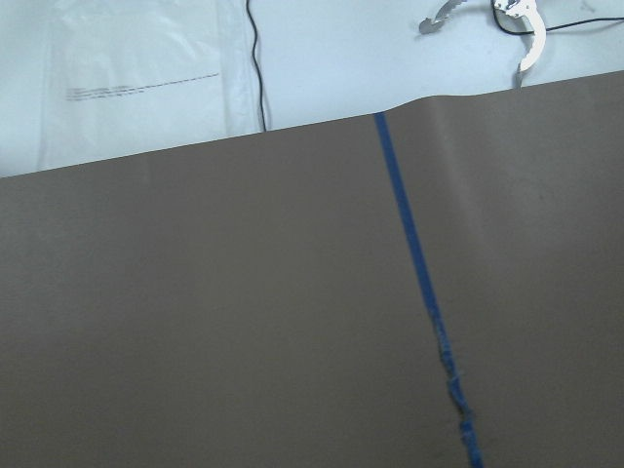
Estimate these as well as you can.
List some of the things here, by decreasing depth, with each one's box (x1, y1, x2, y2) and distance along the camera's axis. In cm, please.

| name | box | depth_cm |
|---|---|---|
| clear plastic bag | [39, 0, 259, 169] | 60.9 |
| blue tape strip | [374, 113, 484, 468] | 34.6 |

